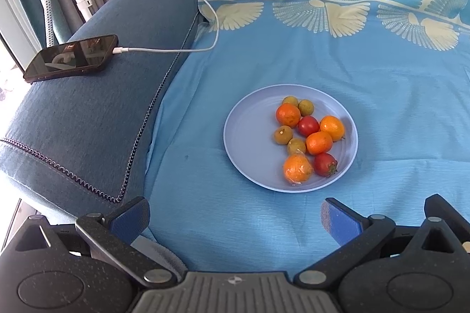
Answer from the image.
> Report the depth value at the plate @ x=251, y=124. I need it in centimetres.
It's about 41 cm away.
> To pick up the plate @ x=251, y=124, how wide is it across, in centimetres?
My estimate is 20 cm.
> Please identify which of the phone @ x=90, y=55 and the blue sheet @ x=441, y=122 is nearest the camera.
It's the phone.
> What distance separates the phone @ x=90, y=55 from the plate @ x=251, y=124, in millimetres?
About 267 mm.
